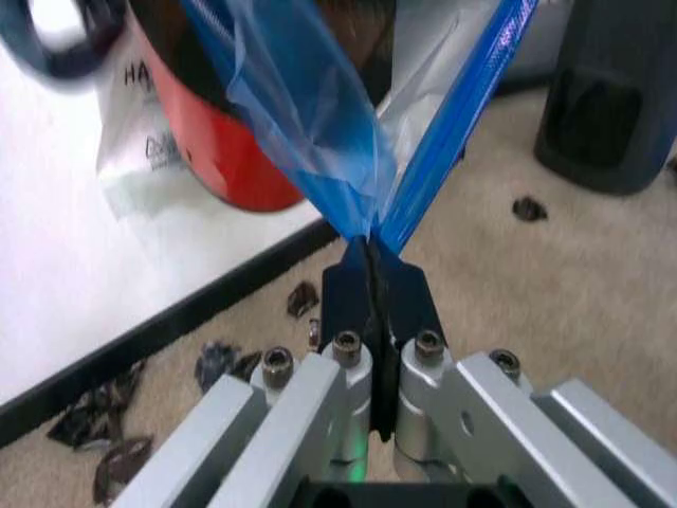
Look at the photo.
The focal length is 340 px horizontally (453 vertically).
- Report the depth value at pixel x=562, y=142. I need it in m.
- I'd say 0.730 m.
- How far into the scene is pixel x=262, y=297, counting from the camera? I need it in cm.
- Pixel x=262, y=297 sits about 58.0 cm away.
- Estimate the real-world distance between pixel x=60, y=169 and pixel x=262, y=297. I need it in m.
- Roughly 0.299 m in a straight line.
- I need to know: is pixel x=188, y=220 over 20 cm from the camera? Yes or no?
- yes
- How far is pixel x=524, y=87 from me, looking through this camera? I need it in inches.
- Approximately 39.6 in.
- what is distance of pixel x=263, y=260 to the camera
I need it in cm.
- 59.4 cm, roughly.
